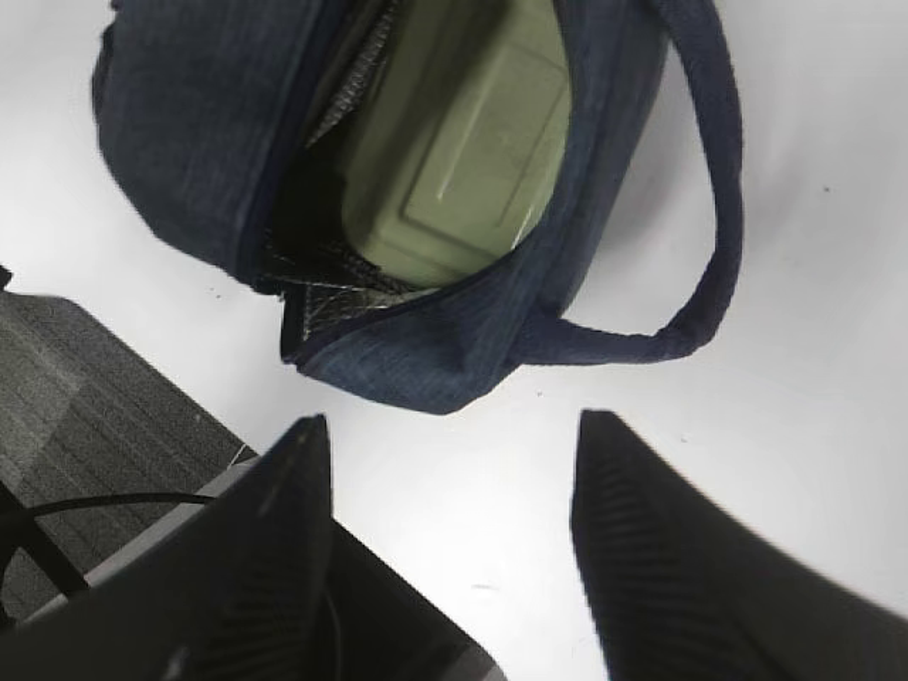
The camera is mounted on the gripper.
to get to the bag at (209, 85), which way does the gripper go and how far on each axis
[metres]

left 0.065 m; up 0.051 m; forward 0.106 m

